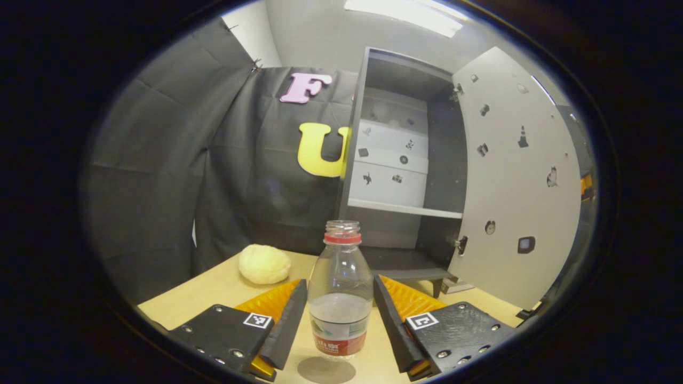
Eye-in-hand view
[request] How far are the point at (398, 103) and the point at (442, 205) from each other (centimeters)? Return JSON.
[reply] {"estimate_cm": 57.2}
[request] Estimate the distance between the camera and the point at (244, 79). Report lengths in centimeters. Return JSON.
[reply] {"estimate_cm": 78.4}
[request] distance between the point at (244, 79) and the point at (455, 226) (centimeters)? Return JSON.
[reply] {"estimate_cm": 148.9}
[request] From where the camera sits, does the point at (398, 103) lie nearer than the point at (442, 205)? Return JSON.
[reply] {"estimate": false}
